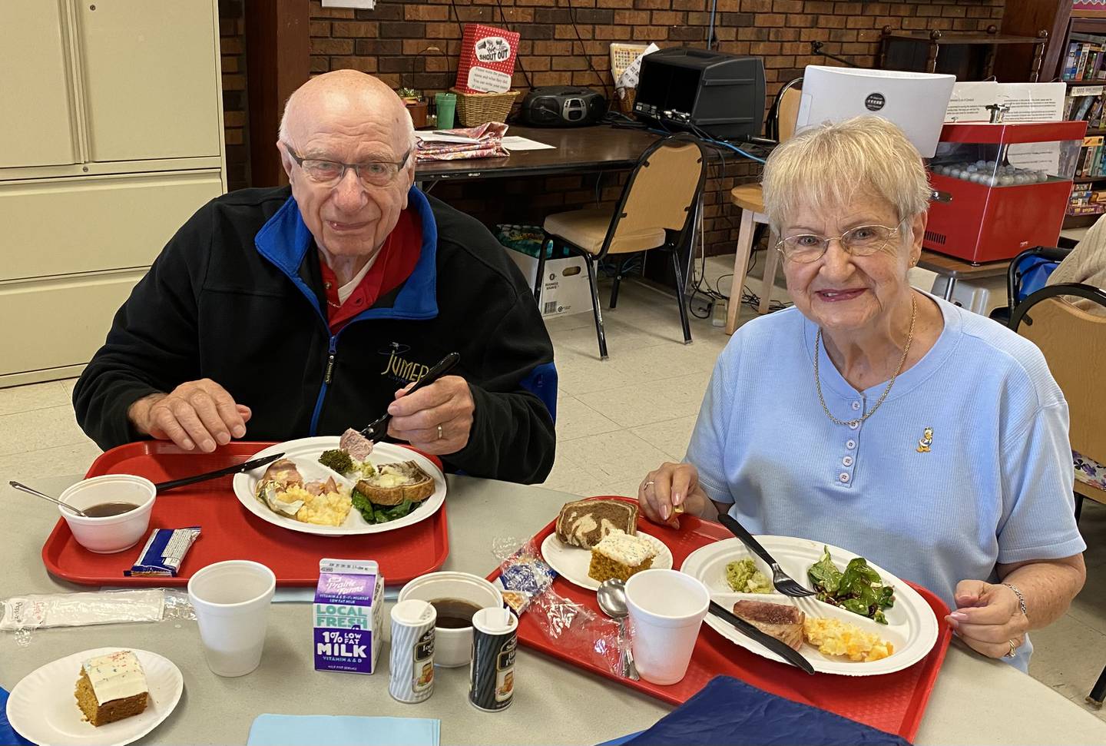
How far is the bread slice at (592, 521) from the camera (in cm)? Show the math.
Edge pixels: (555, 523), (637, 523)
Real span ≈ 11.5 cm
Span in pixels = 637 - 555 = 82 px
Focal length ≈ 940 px
Distance = focal length * real span / span in pixels = 940 * 11.5 / 82 = 131.8 cm
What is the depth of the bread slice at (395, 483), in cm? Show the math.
Edge pixels: (355, 489), (434, 478)
Real span ≈ 11.9 cm
Span in pixels = sqrt((434 - 355)^2 + (489 - 478)^2) = 80 px
Distance = focal length * real span / span in pixels = 940 * 11.9 / 80 = 139.8 cm
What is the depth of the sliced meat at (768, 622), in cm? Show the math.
Edge pixels: (735, 603), (803, 642)
Real span ≈ 9.6 cm
Span in pixels = sqrt((803 - 735)^2 + (642 - 603)^2) = 78 px
Distance = focal length * real span / span in pixels = 940 * 9.6 / 78 = 115.7 cm
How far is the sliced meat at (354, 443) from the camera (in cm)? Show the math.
Edge pixels: (343, 433), (369, 455)
Real span ≈ 5.2 cm
Span in pixels = sqrt((369 - 343)^2 + (455 - 433)^2) = 34 px
Distance = focal length * real span / span in pixels = 940 * 5.2 / 34 = 143.8 cm
